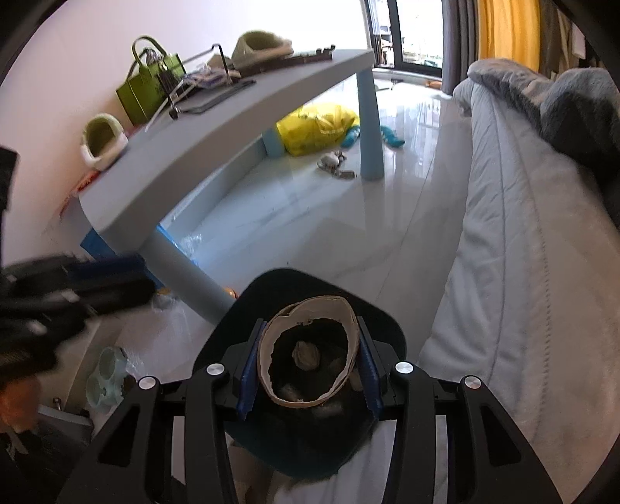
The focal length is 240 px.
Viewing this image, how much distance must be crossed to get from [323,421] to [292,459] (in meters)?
0.211

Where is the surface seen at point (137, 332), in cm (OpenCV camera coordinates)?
(-57.7, 23.8, 62.5)

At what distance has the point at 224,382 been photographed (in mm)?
70

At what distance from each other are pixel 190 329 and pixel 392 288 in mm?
560

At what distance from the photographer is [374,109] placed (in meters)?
0.586

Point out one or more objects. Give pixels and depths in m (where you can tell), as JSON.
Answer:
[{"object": "green bag", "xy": [149, 91], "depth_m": 0.383}, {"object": "torn cardboard tube", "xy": [310, 310]}, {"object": "yellow bag", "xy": [316, 126], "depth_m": 0.859}, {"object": "bin", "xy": [372, 314], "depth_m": 0.264}]

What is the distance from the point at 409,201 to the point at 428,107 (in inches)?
35.99

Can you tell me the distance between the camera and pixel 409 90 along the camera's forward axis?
1.279 meters

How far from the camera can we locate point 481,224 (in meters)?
0.241

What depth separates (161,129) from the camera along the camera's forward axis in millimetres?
315

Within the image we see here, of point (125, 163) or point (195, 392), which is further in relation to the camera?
point (125, 163)

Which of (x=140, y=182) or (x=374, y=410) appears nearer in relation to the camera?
(x=374, y=410)

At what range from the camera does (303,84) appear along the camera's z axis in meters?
0.299

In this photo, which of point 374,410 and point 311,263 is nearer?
point 374,410

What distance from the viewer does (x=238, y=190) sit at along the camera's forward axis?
0.907 metres

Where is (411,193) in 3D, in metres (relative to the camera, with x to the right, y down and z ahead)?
(0.344, -0.228, 0.722)

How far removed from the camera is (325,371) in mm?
459

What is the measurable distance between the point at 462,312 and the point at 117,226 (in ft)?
1.155
